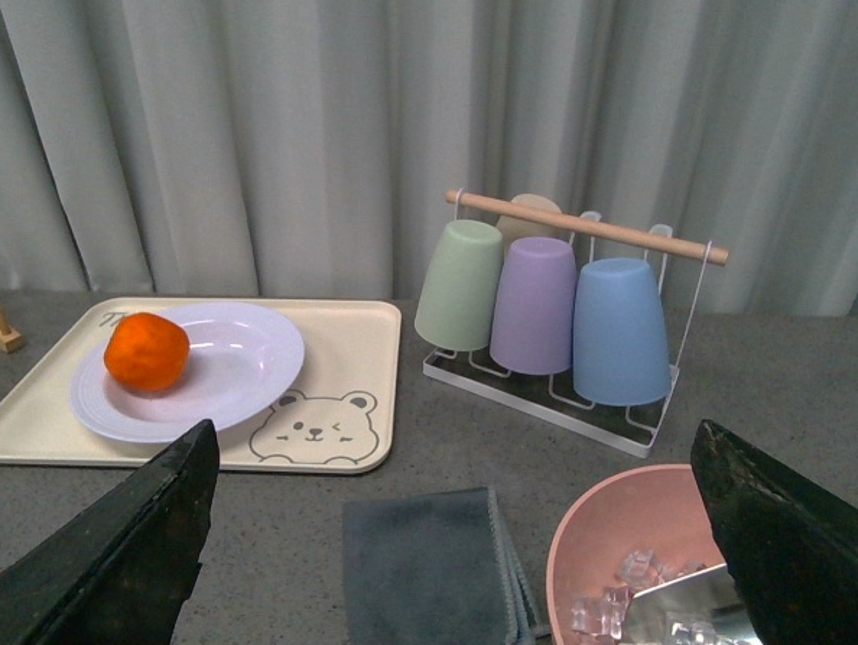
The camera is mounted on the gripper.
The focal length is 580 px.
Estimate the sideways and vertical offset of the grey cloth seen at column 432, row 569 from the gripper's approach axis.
0.6 inches right, then 11.3 inches down.
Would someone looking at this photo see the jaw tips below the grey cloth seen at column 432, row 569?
No.
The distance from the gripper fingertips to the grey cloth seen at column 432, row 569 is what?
About 13.3 inches.
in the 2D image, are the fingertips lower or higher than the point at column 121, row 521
Higher.
